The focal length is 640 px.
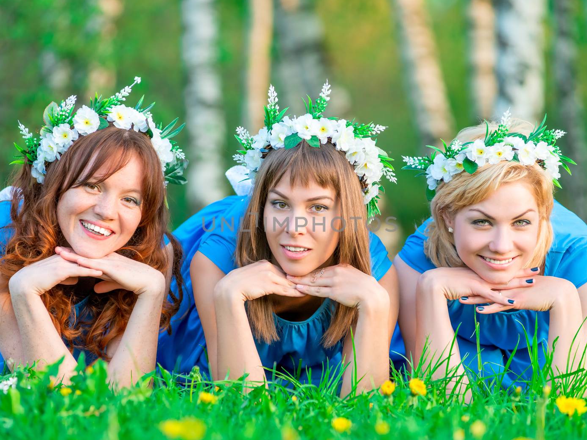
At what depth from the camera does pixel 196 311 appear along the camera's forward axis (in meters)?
3.75

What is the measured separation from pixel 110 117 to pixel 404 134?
46.2 ft

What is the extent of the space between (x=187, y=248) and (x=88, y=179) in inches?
42.1

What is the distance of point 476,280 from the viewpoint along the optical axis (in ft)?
10.1

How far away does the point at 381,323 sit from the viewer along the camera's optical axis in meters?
2.95

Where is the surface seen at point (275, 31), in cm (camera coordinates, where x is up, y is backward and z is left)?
(455, -1546, 44)

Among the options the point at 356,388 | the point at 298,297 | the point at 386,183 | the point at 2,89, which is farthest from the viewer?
the point at 386,183

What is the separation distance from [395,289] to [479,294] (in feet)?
1.38

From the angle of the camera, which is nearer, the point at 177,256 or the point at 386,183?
the point at 177,256

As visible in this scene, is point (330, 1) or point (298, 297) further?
point (330, 1)

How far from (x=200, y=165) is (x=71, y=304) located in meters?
5.24

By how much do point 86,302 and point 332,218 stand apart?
53.9 inches

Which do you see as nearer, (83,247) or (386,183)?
(83,247)

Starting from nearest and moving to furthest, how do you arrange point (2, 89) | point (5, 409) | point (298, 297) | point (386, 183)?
point (5, 409) < point (298, 297) < point (2, 89) < point (386, 183)

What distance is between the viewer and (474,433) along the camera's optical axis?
1.86m

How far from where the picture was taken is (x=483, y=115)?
7.83 metres

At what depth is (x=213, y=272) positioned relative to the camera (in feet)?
10.6

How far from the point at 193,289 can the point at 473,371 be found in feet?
4.82

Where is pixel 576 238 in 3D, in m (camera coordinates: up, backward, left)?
(-0.10, -3.30, -1.46)

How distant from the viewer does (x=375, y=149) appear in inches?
126

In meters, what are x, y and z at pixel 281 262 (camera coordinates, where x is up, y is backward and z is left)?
(-0.20, -3.06, 0.06)

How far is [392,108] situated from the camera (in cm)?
1777

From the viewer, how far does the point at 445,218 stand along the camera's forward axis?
3.22 metres
